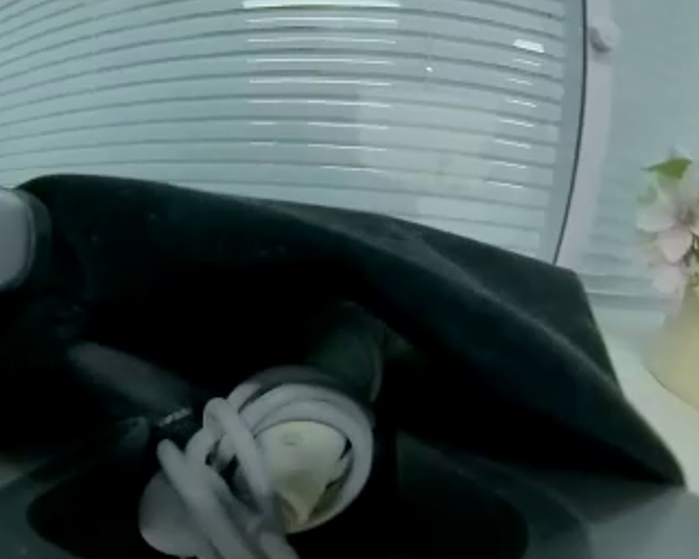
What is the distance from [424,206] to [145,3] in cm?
38.7

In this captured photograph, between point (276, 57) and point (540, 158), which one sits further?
point (540, 158)

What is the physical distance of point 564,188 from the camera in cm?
32.2

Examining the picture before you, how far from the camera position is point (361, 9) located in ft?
0.90

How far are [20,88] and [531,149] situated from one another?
2.083 feet

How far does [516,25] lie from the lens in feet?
0.91

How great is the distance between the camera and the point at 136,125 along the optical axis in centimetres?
30.0

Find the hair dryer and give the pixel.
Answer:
(313,439)

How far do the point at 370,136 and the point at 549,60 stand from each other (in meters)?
0.21

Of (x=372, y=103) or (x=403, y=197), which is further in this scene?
(x=403, y=197)

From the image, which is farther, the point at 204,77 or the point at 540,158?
the point at 540,158

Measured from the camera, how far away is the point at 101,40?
0.26 m

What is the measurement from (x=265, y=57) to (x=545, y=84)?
0.29 meters

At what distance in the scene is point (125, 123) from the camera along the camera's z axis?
29.8cm

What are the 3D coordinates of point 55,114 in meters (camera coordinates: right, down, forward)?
(-0.360, -0.212, 0.281)

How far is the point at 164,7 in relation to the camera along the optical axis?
0.26 meters

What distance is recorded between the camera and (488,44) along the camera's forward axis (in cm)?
28.6

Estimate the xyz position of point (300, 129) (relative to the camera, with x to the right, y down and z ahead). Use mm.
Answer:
(-46, -154, 317)
